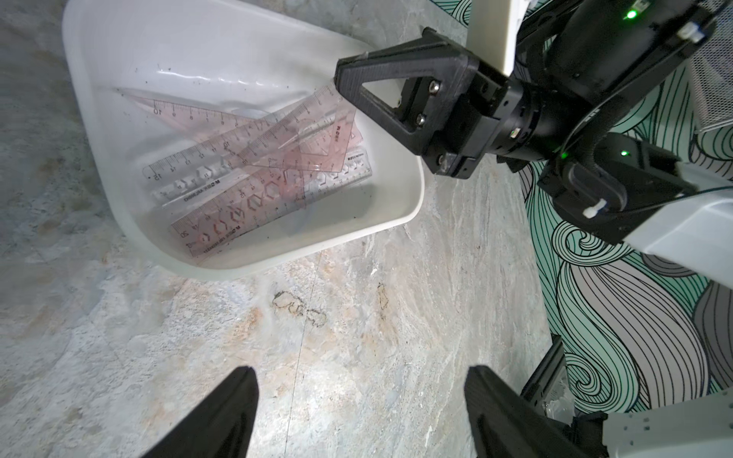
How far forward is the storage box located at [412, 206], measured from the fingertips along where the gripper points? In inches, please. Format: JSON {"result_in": 7.1}
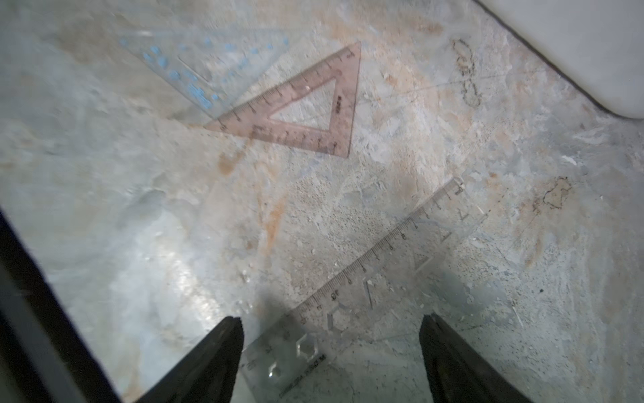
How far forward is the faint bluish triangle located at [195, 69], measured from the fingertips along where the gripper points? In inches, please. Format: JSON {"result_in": 4.0}
